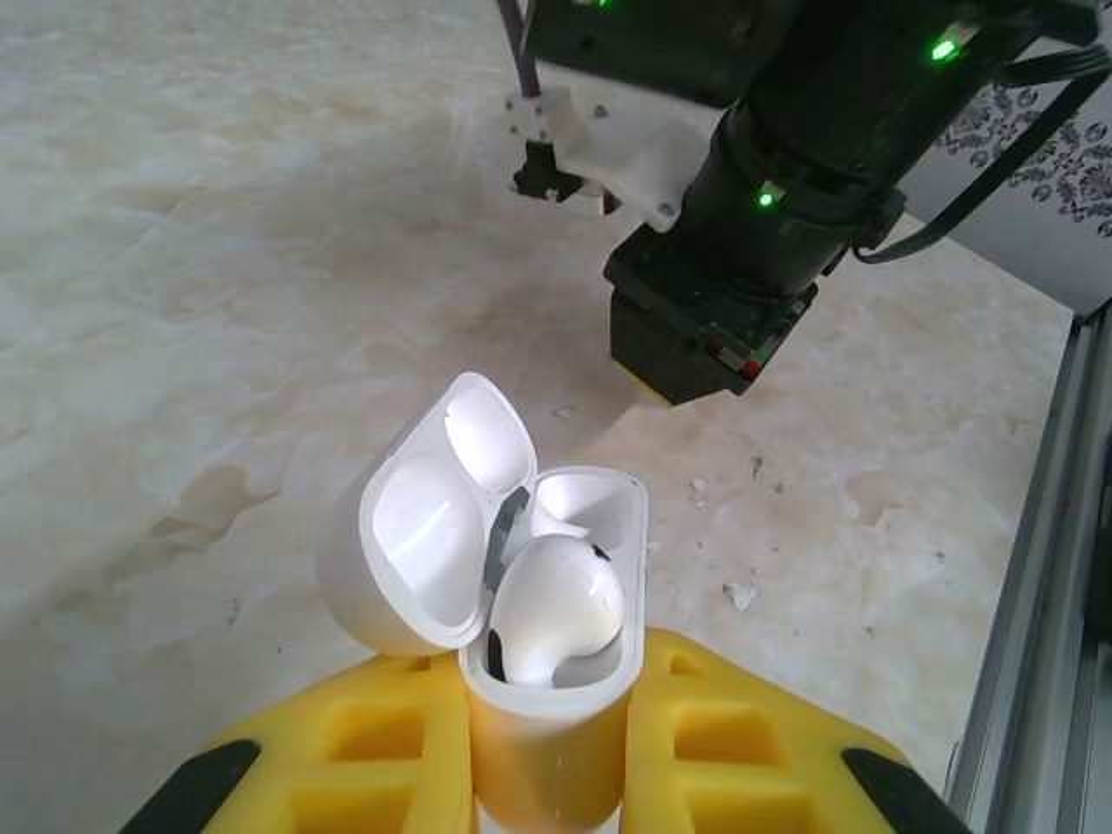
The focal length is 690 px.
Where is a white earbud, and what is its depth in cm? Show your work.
Position in the image: (558, 608)
Edges: (533, 685), (582, 540)
Apparent size = √((582 - 533)² + (685 - 540)²) = 153 px
True size ≈ 1.7 cm
Depth = focal length × true size / apparent size = 690 × 1.7 / 153 = 7.7 cm
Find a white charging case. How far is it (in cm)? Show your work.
Position in the image: (410, 565)
Edges: (366, 471), (642, 658)
Apparent size = √((642 - 366)² + (658 - 471)²) = 333 px
True size ≈ 3.9 cm
Depth = focal length × true size / apparent size = 690 × 3.9 / 333 = 8.1 cm
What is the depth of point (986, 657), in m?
0.305
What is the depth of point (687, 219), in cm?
24.3
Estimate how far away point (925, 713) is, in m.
0.276
